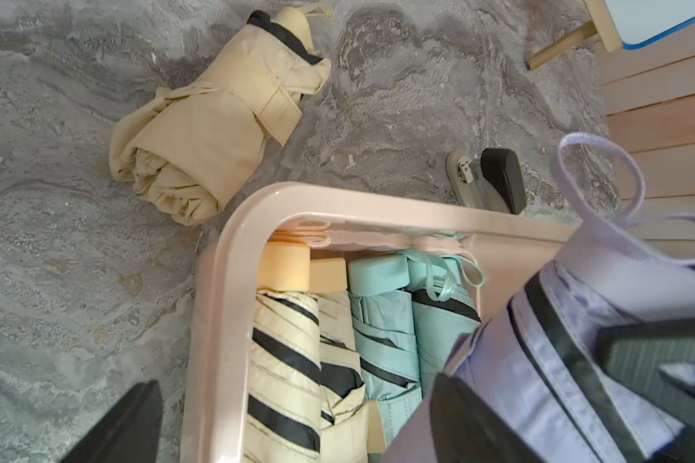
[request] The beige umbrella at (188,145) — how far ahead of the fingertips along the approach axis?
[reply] 13.3 cm
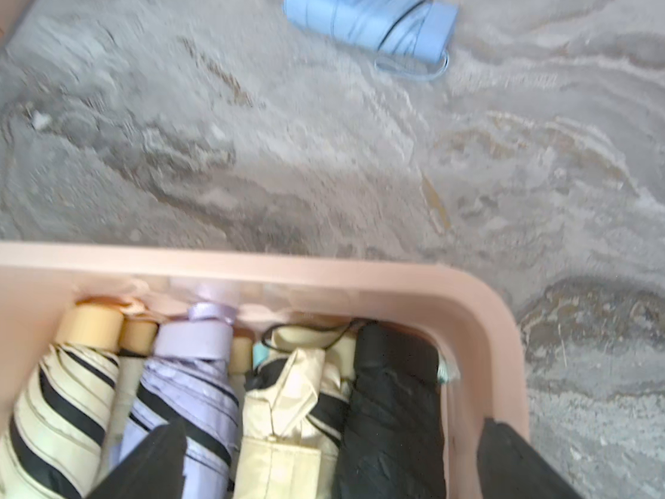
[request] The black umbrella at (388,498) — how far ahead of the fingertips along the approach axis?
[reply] 5.0 cm
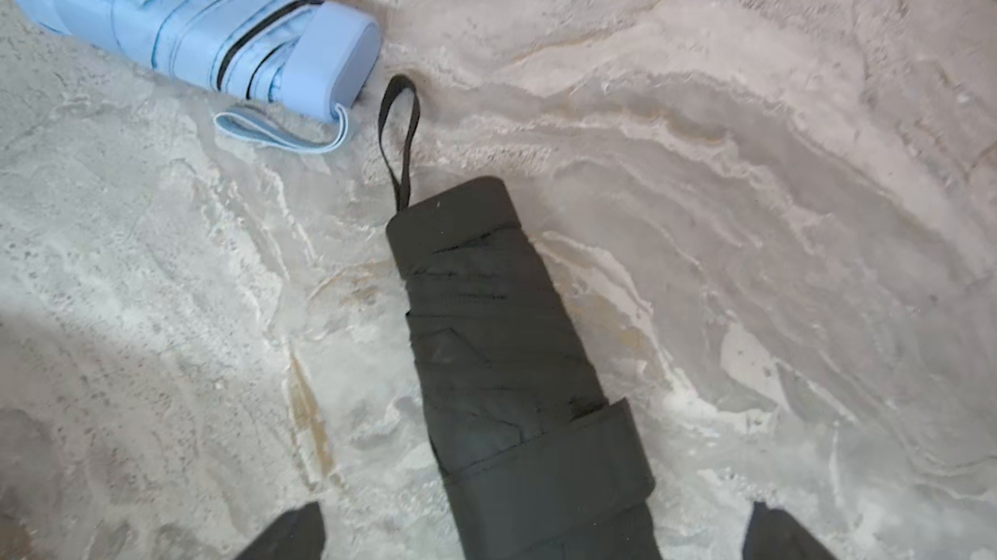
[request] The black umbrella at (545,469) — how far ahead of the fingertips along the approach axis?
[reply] 7.0 cm
